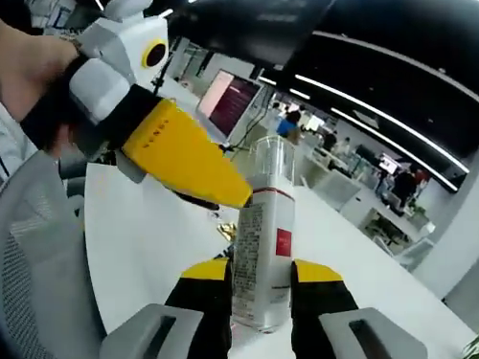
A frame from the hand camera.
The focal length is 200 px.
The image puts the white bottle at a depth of 10.2 cm.
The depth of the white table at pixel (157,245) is 33.6 cm.
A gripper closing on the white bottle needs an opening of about 3.3 cm.
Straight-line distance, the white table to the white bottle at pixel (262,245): 33.6 cm.
